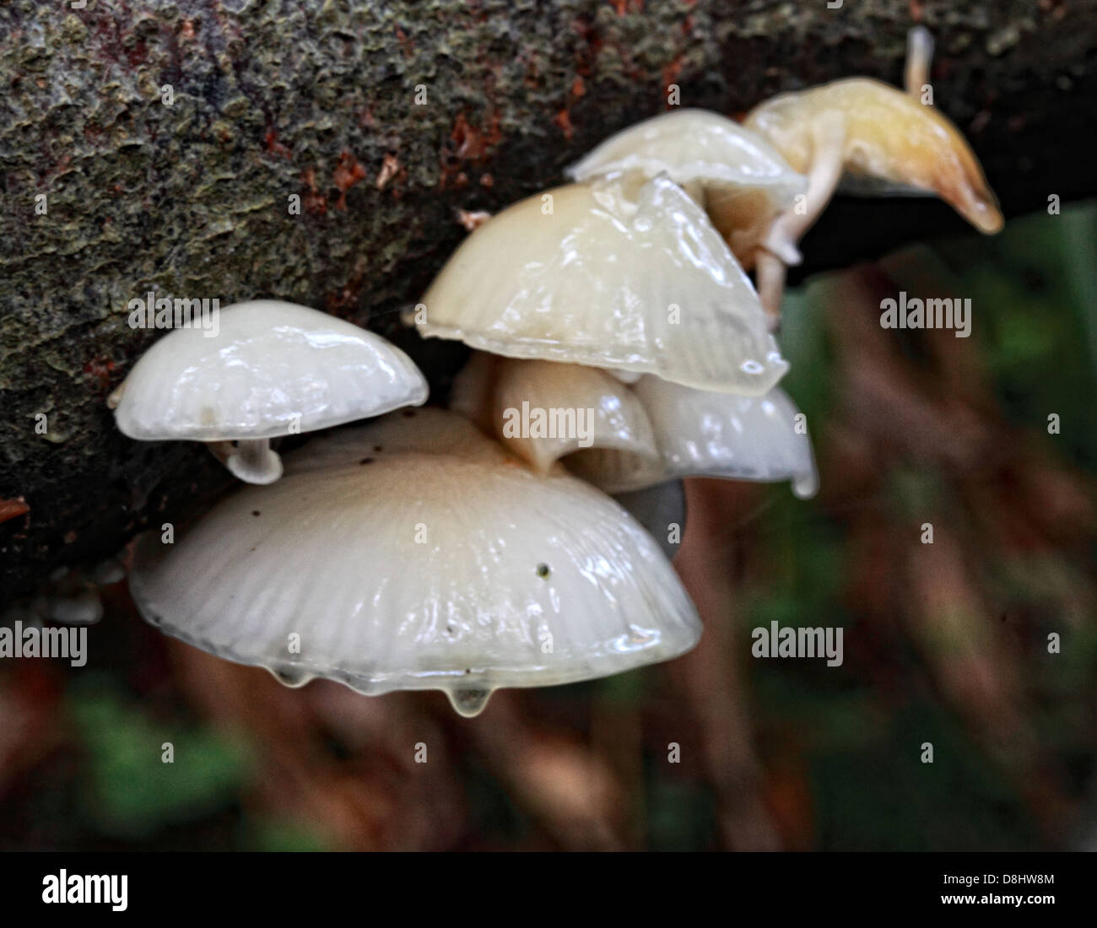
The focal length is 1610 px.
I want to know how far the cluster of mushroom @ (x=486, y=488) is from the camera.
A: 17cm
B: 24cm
A

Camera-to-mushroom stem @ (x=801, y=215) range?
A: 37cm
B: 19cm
B

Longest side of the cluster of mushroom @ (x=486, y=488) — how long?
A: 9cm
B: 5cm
A

